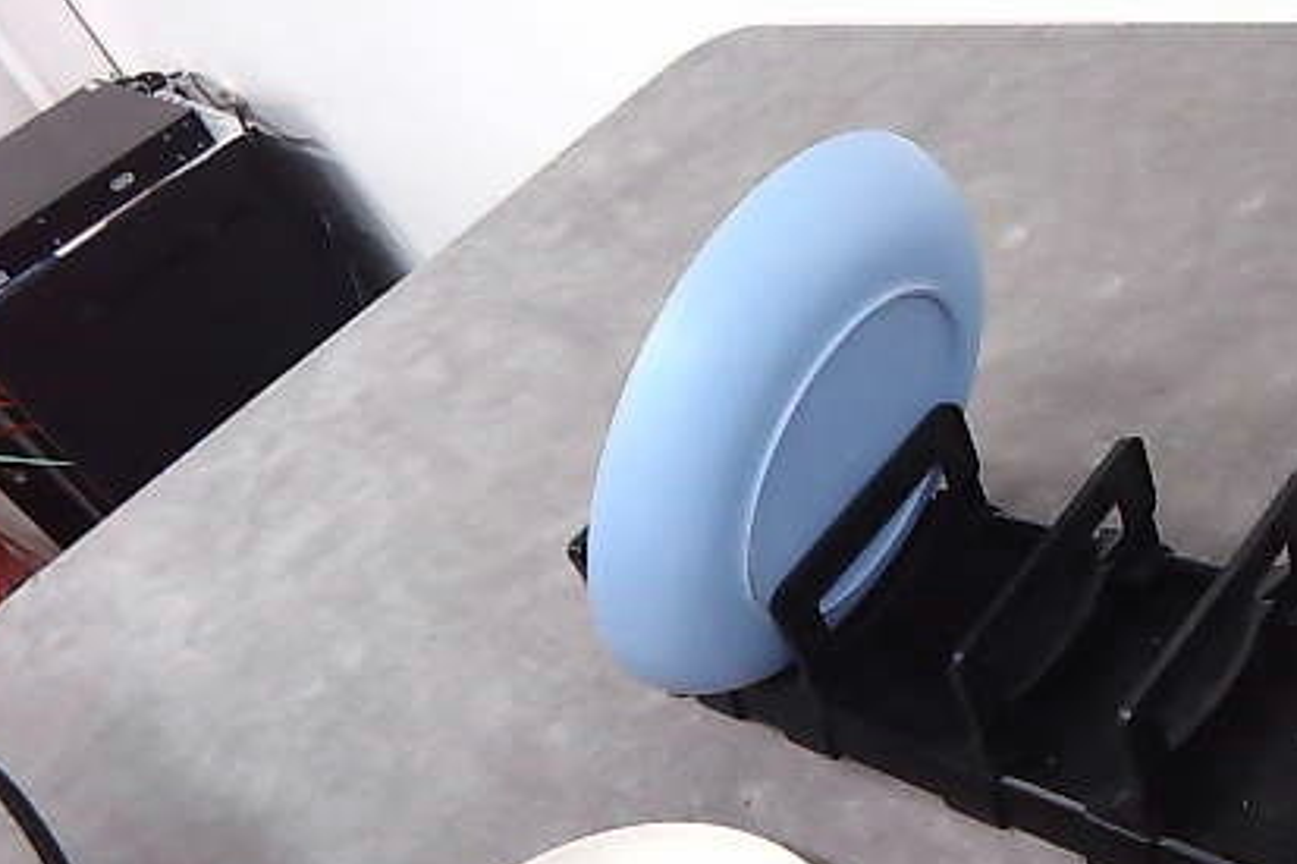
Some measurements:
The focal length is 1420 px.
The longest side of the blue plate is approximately 18.6 cm.
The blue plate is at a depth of 42.0 cm.
